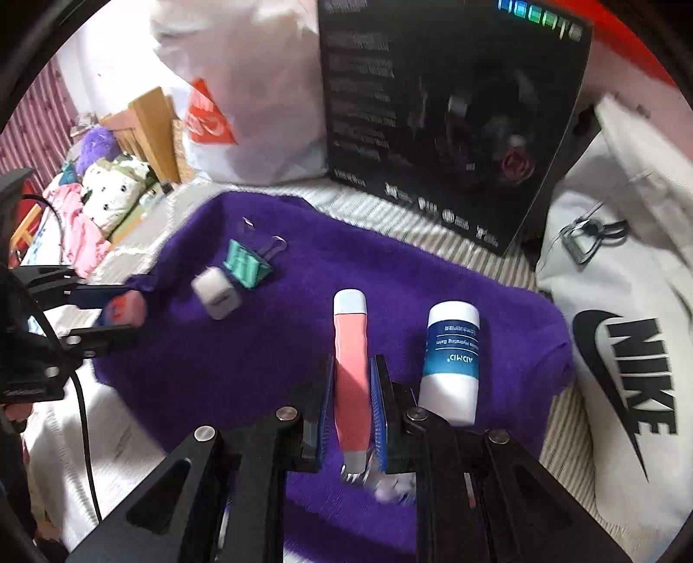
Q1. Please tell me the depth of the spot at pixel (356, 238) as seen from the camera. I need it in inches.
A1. Approx. 7.8 inches

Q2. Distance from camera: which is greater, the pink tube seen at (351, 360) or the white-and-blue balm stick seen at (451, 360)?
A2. The white-and-blue balm stick

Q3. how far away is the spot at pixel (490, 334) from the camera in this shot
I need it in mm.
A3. Approx. 176 millimeters

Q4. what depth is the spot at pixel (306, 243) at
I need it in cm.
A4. Approx. 22.3 centimeters

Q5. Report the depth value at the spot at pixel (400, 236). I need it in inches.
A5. Approx. 9.6 inches

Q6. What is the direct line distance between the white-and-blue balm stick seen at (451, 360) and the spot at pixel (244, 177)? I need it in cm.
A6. Approx. 28.4 centimeters

